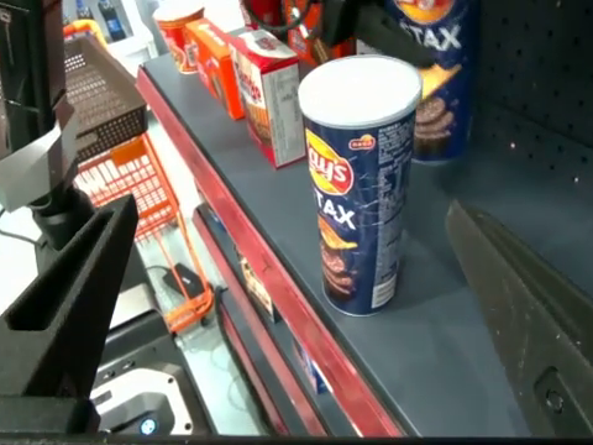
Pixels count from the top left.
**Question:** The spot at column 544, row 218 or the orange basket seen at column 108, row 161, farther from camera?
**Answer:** the orange basket seen at column 108, row 161

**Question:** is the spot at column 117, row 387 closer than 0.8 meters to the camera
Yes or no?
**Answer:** yes

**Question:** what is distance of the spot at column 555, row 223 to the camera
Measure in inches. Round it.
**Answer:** about 16 inches

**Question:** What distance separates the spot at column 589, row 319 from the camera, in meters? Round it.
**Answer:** about 0.08 meters

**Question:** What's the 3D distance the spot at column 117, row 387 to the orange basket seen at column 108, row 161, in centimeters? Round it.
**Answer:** about 54 centimeters

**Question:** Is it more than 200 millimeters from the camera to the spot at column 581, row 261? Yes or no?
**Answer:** yes

